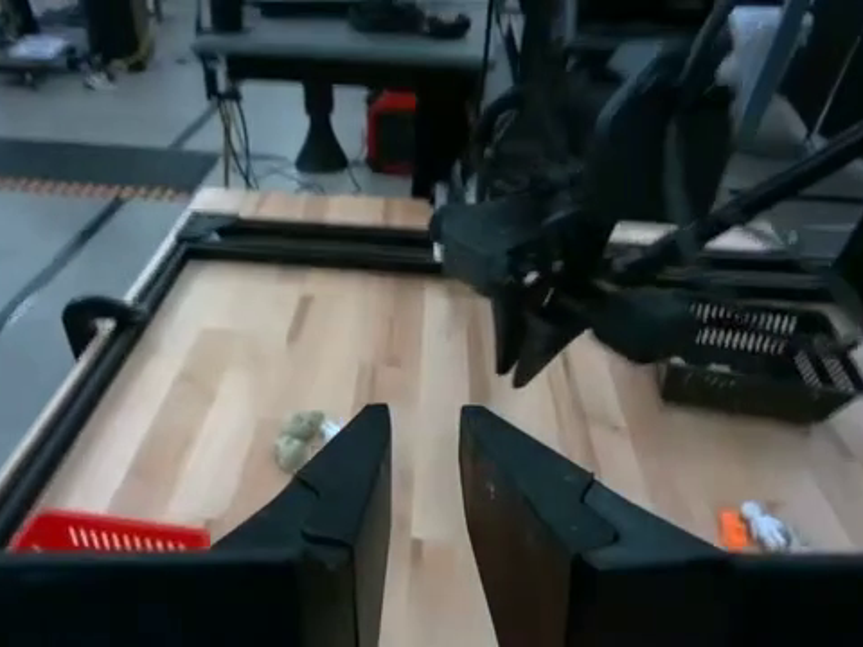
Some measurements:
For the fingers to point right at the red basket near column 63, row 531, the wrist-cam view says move down.
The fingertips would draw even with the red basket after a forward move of 7.5 in.
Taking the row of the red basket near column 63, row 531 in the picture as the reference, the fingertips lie above it.
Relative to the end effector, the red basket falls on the left.
